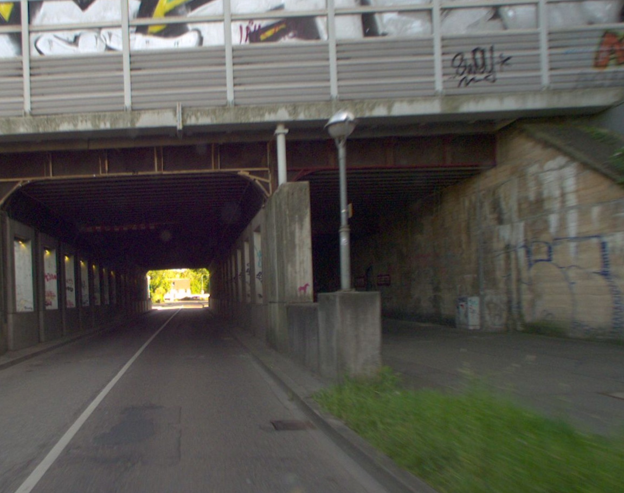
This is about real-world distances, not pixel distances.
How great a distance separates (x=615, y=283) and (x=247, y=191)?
9.39 m

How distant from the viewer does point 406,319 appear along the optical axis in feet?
70.3

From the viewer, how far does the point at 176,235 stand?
25.9 meters

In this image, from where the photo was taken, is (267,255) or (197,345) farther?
(197,345)

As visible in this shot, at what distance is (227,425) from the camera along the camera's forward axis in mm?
6049

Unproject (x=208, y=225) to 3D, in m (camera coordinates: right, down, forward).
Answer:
(-5.01, -1.03, 24.69)

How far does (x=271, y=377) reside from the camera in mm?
9741

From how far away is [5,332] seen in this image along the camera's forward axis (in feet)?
41.3

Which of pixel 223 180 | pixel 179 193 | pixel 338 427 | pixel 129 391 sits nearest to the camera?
pixel 338 427

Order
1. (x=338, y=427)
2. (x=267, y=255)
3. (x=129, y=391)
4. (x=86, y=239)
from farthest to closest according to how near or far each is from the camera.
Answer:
(x=86, y=239) → (x=267, y=255) → (x=129, y=391) → (x=338, y=427)

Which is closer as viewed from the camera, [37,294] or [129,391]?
[129,391]

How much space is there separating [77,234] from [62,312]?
4190 millimetres

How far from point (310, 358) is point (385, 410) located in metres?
3.97

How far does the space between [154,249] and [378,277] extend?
15162mm

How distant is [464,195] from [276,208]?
7550mm

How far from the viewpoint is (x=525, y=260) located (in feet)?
49.7

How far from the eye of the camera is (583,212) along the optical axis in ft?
43.5

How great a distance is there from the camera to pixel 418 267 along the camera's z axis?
2126 centimetres

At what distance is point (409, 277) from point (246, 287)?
6380mm

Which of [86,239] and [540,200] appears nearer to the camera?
[540,200]

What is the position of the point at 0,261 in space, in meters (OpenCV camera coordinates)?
(-8.32, 0.31, 12.59)

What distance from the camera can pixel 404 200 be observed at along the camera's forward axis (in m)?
21.9

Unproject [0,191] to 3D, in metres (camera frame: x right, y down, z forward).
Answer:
(-8.63, -1.62, 13.19)
